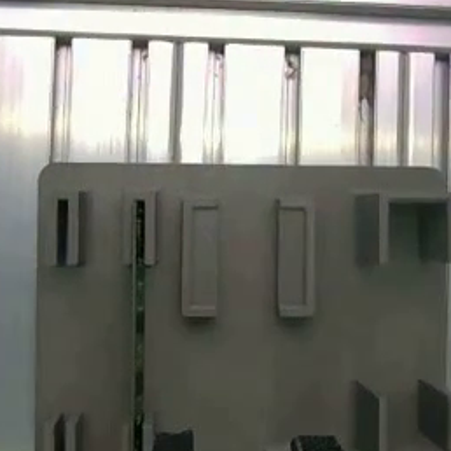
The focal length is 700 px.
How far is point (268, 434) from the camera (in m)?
0.346
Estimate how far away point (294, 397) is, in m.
0.347
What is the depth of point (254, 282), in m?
0.348
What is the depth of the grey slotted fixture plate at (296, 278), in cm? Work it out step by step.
Physical span ≈ 20.5 cm
Opposite edges: (37, 367), (444, 367)
Span in pixels = 444 - 37 = 407 px
Depth = focal length * physical span / span in pixels = 700 * 20.5 / 407 = 35.3 cm
